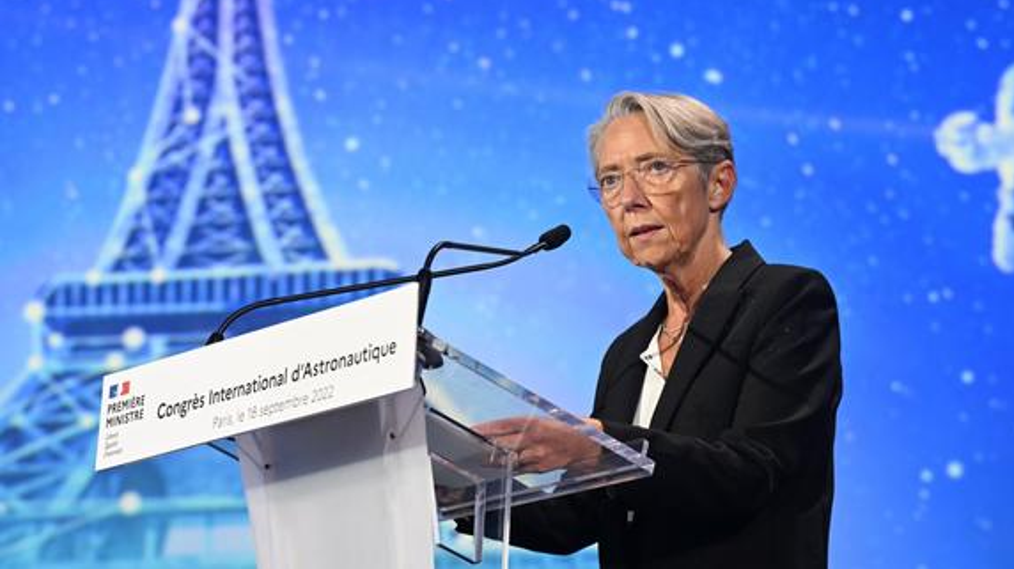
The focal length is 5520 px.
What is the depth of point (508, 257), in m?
6.171
